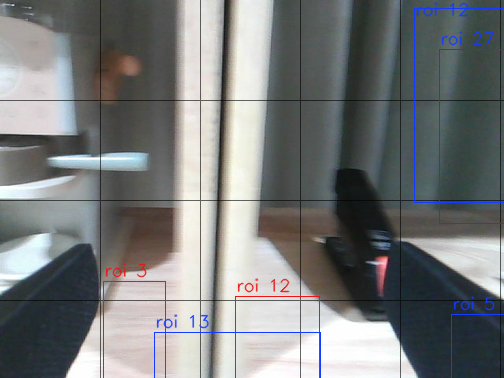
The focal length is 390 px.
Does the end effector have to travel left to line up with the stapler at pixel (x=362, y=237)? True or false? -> false
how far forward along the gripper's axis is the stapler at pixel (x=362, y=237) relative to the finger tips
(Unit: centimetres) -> 18 cm
